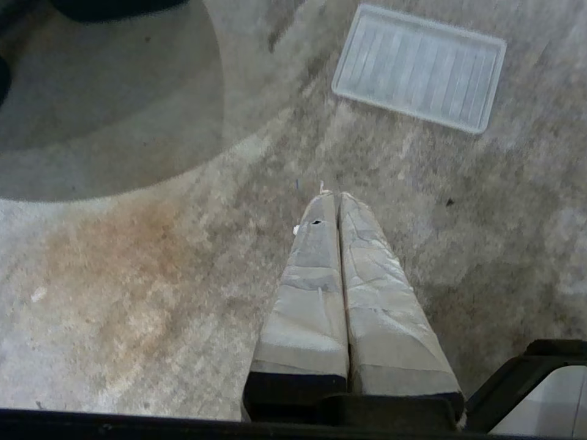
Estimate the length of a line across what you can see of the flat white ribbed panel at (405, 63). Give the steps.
Real size ≈ 27.4 cm
Edge pixels: (343, 47), (496, 88)
Size in pixels = √((496 − 343)² + (88 − 47)²) = 158 px
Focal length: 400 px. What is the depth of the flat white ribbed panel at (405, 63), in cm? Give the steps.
Distance = focal length × real size ÷ size in pixels = 400 × 27.4 ÷ 158 = 69.4 cm
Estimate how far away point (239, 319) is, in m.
0.619
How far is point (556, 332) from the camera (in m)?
0.598
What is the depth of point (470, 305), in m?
0.611
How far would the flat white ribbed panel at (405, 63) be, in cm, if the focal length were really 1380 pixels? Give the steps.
Distance = focal length × real size ÷ size in pixels = 1380 × 27.4 ÷ 158 = 239.3 cm
